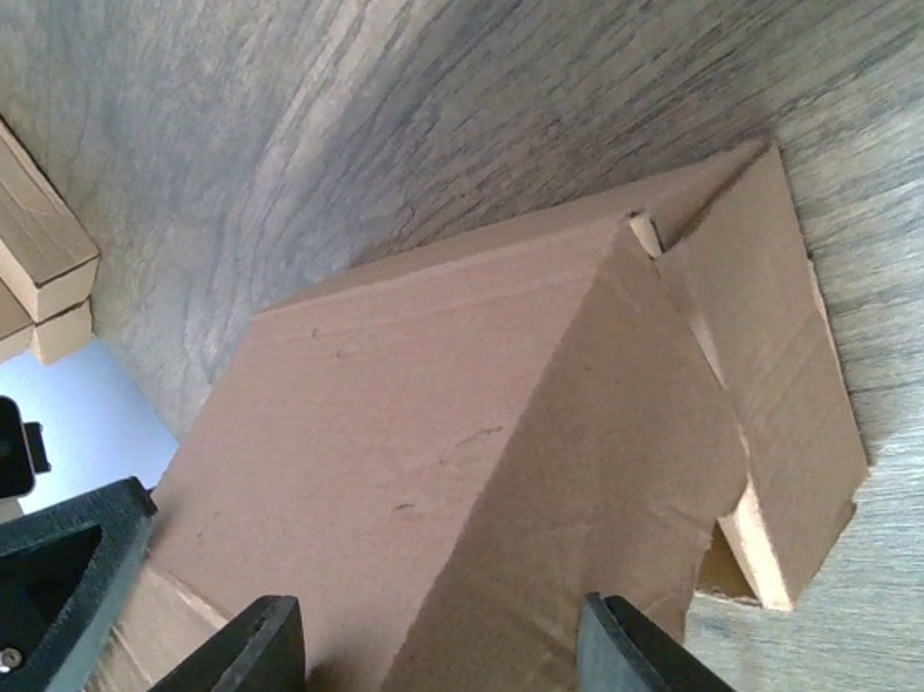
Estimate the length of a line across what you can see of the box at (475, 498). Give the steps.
True size ~ 20.2 cm
Opposite edges: (125, 611), (841, 382)
Apparent size = sqrt((841 - 125)**2 + (611 - 382)**2) = 752 px
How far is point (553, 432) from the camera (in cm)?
10.5
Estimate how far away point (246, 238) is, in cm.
32.0
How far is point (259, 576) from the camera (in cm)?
13.0
